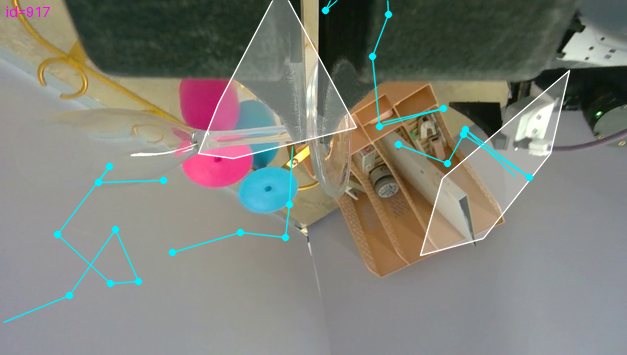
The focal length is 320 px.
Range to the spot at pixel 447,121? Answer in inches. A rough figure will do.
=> The depth is 34 inches.
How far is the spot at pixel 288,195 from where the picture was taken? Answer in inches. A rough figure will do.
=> 16 inches from the camera.
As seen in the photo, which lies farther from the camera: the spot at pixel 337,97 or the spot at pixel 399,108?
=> I'd go with the spot at pixel 399,108.
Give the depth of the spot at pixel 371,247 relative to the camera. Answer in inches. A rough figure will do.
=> Approximately 34 inches.
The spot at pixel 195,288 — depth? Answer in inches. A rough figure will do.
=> Depth: 24 inches.
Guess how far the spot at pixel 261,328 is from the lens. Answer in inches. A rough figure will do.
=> Around 27 inches.
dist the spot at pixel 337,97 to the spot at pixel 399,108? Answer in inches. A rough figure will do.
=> 27 inches or so.
